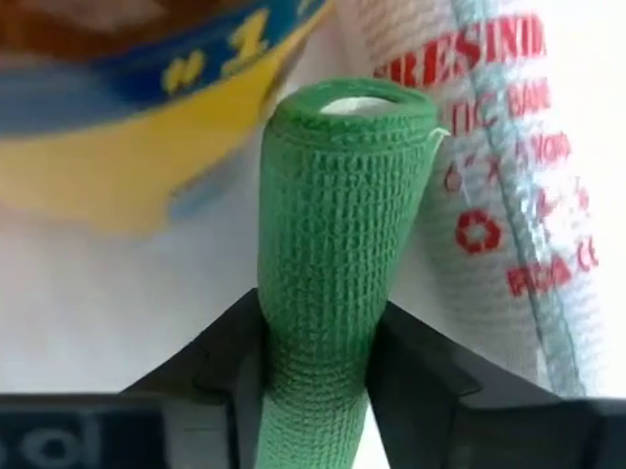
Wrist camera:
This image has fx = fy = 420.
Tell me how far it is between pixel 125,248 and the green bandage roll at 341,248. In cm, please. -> 6.6 cm.
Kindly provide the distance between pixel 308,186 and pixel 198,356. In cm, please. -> 3.3 cm.
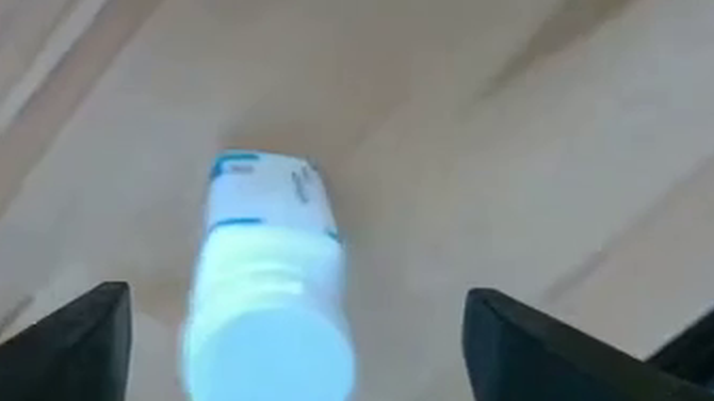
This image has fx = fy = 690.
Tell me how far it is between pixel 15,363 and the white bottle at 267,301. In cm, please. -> 8.4 cm.
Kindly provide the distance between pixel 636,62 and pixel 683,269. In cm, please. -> 8.1 cm.
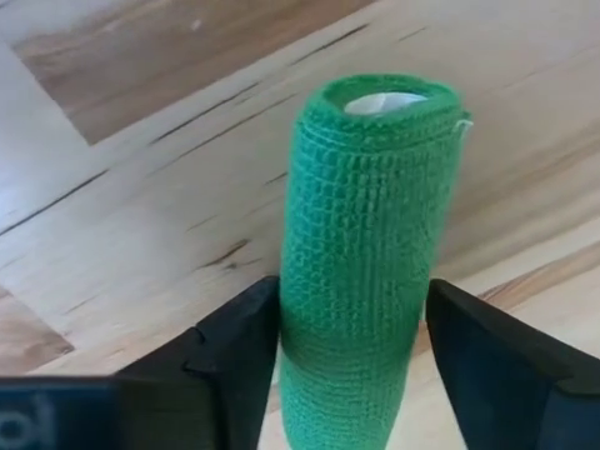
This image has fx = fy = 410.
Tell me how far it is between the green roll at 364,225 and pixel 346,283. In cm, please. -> 1.4 cm.
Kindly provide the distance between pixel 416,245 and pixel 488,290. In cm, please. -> 5.1 cm.
